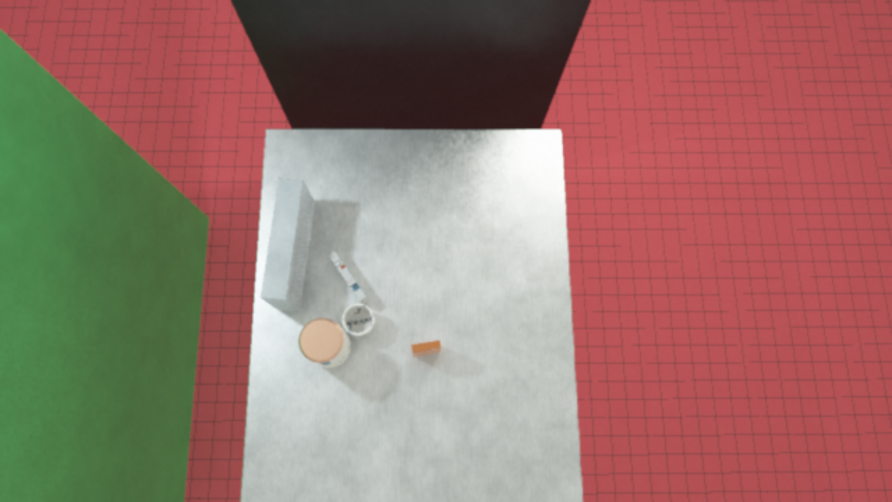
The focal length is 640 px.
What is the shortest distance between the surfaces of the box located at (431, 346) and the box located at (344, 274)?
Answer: 12 centimeters
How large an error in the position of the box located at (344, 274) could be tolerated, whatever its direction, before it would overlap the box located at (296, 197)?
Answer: 4 centimeters
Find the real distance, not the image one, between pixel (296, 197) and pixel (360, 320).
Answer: 25 centimeters
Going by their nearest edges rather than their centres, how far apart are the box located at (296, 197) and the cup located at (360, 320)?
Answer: 9 centimeters
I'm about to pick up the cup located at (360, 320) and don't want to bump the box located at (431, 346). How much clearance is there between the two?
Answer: 8 centimeters
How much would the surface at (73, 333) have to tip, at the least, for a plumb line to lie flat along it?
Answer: 0 degrees
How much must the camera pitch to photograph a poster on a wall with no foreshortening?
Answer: 75 degrees
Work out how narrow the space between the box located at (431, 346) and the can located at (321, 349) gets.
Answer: 11 centimeters
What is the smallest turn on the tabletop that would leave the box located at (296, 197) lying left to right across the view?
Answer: 85 degrees
